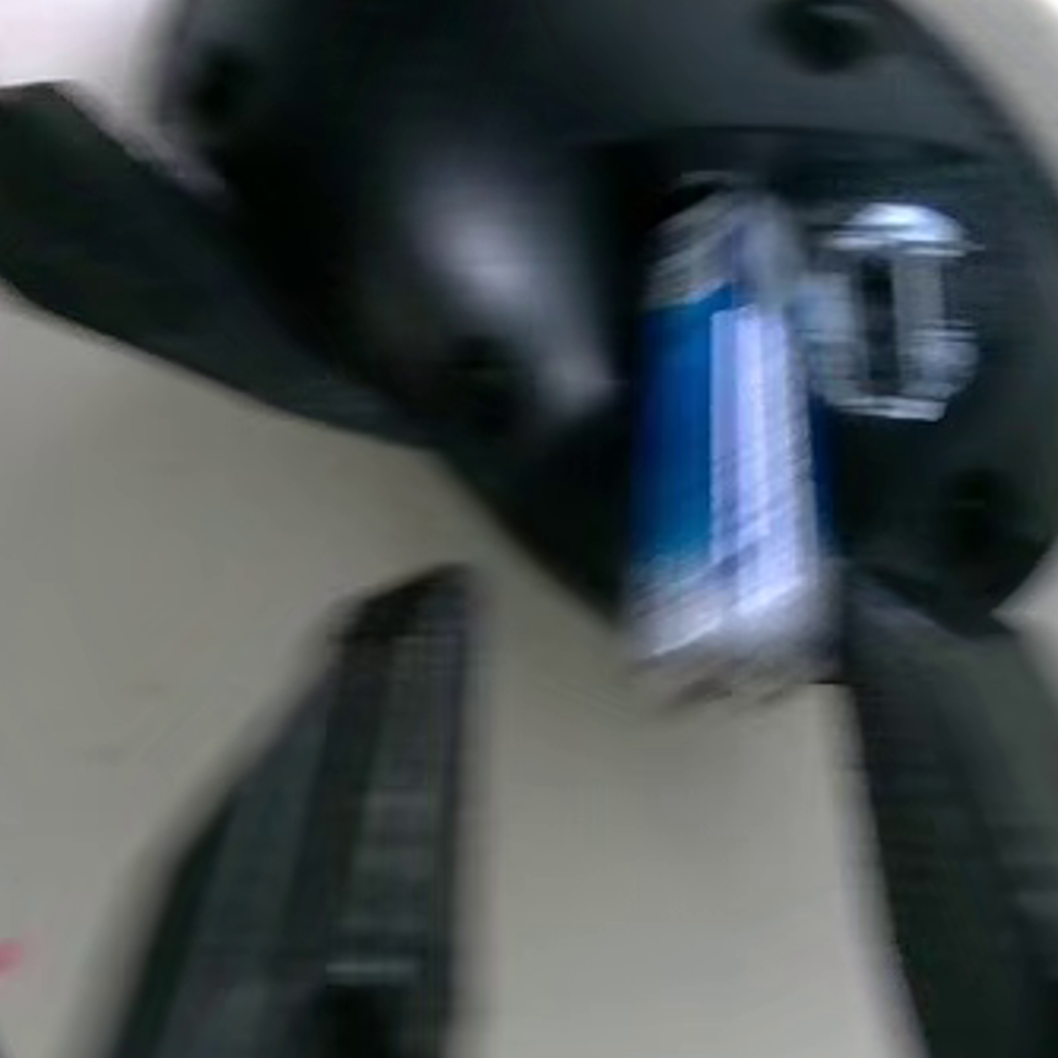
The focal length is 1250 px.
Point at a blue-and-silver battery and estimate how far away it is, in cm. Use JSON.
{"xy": [730, 571], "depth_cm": 9.0}
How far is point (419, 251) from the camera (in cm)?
11.7
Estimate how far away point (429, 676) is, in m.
0.08
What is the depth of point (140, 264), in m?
0.12
